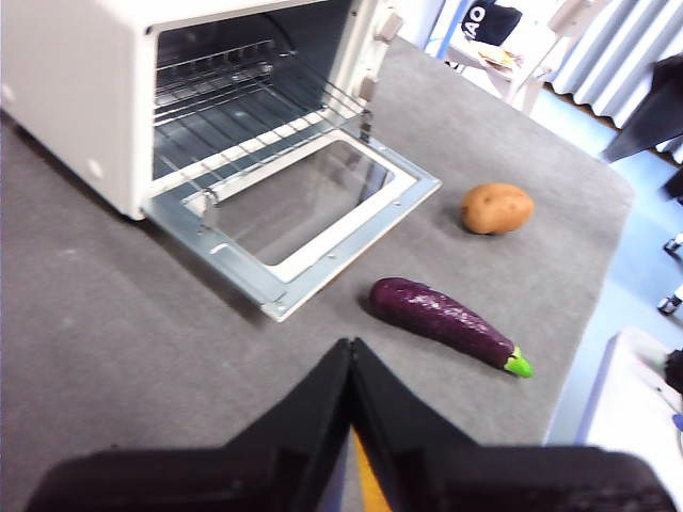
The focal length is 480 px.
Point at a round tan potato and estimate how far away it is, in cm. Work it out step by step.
Position in the image: (496, 208)
Opposite edges: (460, 208), (534, 208)
Span in pixels = 534 − 460 = 74 px
True span ≈ 8.9 cm
Depth = focal length × true span ÷ span in pixels = 480 × 8.9 ÷ 74 = 57.7 cm
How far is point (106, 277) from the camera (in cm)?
40.3
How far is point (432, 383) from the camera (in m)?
0.436
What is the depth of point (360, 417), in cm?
10.4
